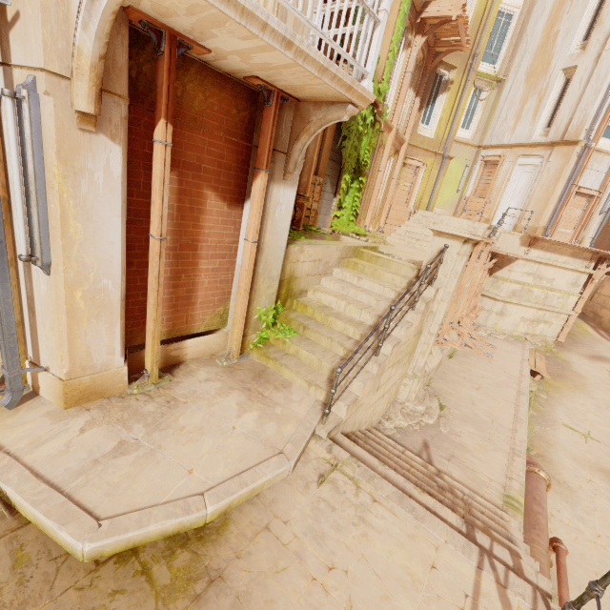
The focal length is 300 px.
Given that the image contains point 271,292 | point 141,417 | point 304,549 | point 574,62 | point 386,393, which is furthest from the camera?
point 574,62

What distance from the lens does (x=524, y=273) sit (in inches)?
587

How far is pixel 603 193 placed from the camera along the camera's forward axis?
51.1 feet

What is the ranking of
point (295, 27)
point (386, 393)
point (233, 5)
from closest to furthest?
1. point (233, 5)
2. point (295, 27)
3. point (386, 393)

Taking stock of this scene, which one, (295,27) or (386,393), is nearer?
(295,27)

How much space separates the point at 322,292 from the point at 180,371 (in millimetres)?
3402

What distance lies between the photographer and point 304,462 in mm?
4066

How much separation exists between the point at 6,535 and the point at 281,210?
4.97m

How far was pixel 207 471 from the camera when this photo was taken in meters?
3.46

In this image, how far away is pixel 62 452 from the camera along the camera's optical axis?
130 inches

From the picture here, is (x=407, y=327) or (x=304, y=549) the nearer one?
(x=304, y=549)

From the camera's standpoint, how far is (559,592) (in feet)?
17.7

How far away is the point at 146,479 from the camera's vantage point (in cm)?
322

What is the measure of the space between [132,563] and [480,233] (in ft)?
53.4

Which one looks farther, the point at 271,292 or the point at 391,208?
the point at 391,208

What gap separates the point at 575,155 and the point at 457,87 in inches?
261

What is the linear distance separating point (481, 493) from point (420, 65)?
17.1 m

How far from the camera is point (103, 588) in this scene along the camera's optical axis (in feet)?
8.15

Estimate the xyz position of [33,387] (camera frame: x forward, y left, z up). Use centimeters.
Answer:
(397, 353, -107)

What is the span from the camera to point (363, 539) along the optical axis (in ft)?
10.8

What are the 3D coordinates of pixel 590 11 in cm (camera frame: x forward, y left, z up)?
(1486, -1391, 1428)

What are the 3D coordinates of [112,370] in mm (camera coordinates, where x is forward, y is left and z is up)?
(4090, 2575, -875)

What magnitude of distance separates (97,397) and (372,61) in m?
5.70
